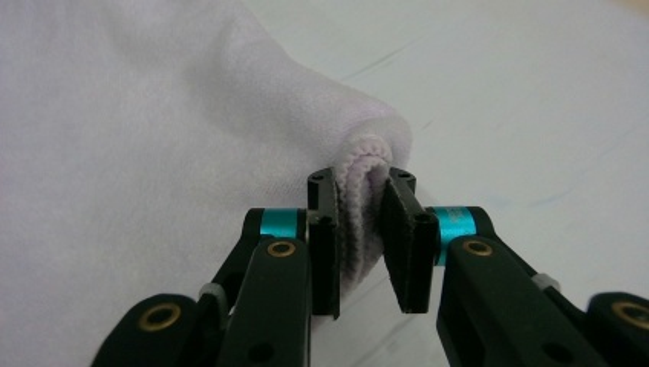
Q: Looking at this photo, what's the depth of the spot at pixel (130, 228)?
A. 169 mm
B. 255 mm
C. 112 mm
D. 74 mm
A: A
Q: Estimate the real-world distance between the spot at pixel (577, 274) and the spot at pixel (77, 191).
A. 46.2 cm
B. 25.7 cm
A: B
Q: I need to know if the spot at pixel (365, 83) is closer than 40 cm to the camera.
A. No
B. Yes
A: B
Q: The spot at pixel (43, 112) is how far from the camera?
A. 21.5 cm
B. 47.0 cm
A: A
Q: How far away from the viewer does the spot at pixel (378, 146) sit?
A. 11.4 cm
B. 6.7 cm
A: A
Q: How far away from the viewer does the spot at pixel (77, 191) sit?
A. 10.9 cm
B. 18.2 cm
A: B
